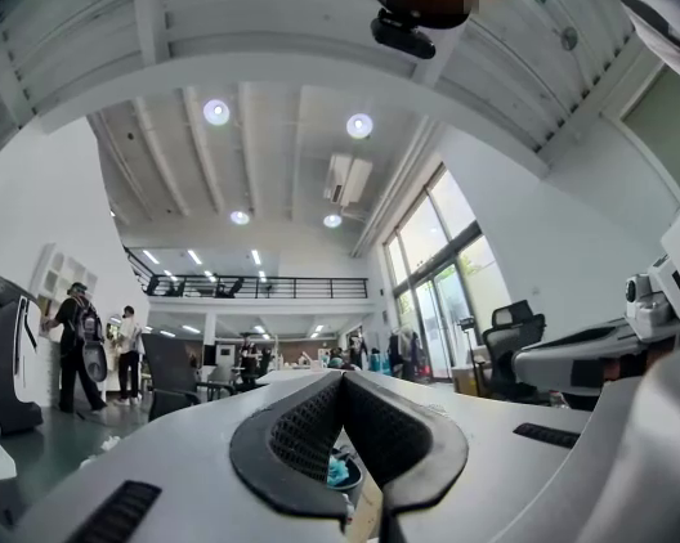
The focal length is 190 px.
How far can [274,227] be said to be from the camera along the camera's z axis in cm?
680.4

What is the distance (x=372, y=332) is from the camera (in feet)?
20.05

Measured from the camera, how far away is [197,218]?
20.397ft

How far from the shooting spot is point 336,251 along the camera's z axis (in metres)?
6.99

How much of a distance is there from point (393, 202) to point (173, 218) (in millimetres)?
7859

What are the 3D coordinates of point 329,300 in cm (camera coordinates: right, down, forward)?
(-34.5, 91.9, 609.4)

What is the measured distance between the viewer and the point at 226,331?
6.31 metres

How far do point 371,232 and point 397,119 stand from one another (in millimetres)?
3231

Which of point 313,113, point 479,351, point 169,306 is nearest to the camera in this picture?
point 479,351

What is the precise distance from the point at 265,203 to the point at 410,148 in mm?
4868

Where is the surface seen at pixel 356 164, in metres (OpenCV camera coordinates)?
(0.394, -2.613, 4.390)

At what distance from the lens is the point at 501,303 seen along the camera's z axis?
2.54m

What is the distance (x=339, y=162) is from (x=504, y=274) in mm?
4115

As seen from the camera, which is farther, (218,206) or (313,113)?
(218,206)

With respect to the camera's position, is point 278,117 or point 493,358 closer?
point 493,358

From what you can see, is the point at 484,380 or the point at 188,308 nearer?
the point at 484,380

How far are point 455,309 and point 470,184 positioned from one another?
2.31m

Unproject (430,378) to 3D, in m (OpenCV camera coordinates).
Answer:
(2.000, 2.352, 3.720)

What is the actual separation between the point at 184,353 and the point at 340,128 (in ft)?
17.25

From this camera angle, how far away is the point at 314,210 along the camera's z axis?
21.689 feet

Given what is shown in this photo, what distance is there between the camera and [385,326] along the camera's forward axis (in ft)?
17.73

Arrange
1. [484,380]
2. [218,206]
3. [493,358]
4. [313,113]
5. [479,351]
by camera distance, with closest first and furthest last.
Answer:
[493,358]
[484,380]
[479,351]
[313,113]
[218,206]

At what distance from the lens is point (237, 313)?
17.693ft
